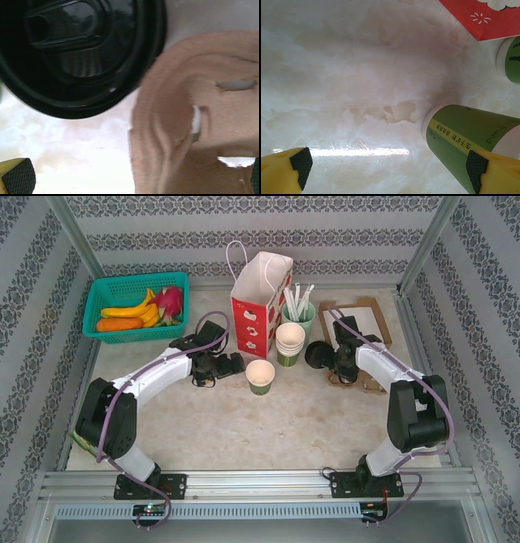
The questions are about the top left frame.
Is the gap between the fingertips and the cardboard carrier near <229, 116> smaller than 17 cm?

yes

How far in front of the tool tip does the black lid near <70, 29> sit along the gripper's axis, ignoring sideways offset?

Around 4.5 cm forward.

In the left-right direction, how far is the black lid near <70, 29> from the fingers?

3.6 cm left.

